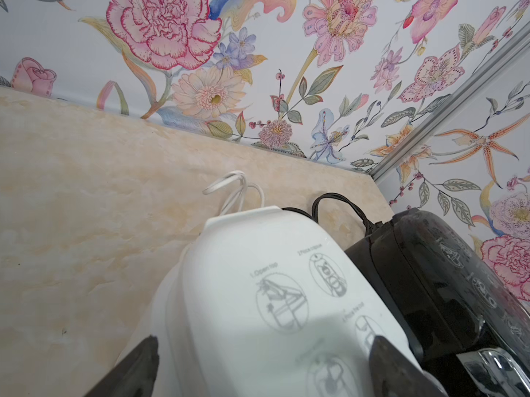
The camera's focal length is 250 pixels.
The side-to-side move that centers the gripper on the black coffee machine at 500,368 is 15.6 cm right.
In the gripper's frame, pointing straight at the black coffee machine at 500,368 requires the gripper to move down.
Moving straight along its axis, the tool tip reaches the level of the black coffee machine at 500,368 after 3.9 cm.
